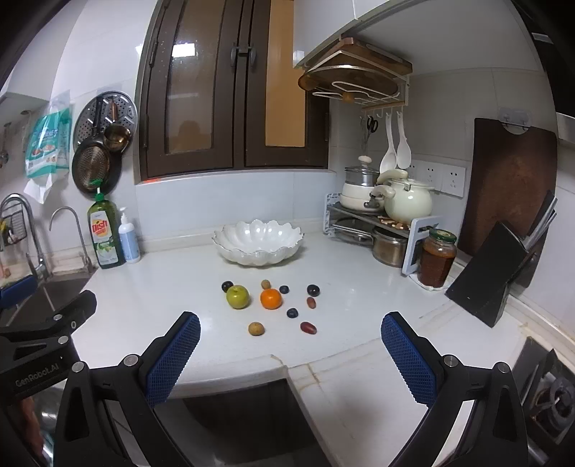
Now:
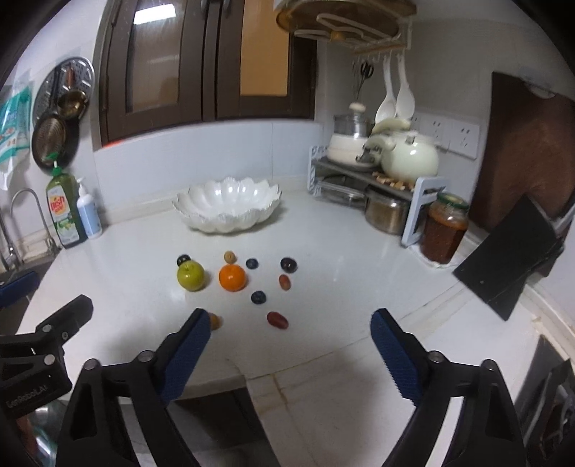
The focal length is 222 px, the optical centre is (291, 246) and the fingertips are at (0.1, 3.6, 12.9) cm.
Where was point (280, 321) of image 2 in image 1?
[310, 329]
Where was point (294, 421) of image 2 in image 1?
[325, 395]
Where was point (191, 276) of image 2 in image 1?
[239, 296]
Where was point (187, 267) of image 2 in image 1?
[236, 289]
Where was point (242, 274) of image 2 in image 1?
[279, 296]
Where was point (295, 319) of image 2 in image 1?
[322, 327]
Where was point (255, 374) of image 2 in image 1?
[294, 364]
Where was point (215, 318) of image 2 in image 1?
[261, 327]
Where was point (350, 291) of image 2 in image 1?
[363, 308]
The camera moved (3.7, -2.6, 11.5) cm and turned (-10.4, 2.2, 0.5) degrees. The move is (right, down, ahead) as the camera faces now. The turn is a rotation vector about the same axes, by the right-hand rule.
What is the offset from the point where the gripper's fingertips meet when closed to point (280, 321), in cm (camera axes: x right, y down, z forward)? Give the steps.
Match in image 1: (310, 329)
Lens distortion: small
Corrected for the turn = (310, 329) rotated by (10.4, -2.2, -0.5) degrees = (301, 285)
Parallax in y = 285 - 321 = -36 px
Pixels from centre = 285 - 246 = 39 px
Depth = (focal length * move down - pixels from centre * move ahead) / parallax = (222 * (-2.6) - 39 * 11.5) / (-36) = (-577.2 - 448.5) / (-36) = -1025.7 / (-36) = 28.5 cm
Right of the camera ~ -1.4 cm
Down from the camera ~ 10.1 cm
From the fingertips = (right, down, depth) - fingertips = (-1.4, 10.1, 28.5) - (0.1, 3.6, 12.9) = (-1.5, 6.5, 15.6) cm
Is that point where the fingertips would close? no
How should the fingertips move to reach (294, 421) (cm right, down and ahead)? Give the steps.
Match in image 1: (325, 395)
Lens distortion: too large to triangulate
Depth ~ 18.0 cm
Right of the camera ~ 0.3 cm
Down from the camera ~ 18.5 cm
From the fingertips = (right, down, depth) - fingertips = (0.3, 18.5, 18.0) - (0.1, 3.6, 12.9) = (0.2, 14.9, 5.1) cm
Is that point where the fingertips would close? no
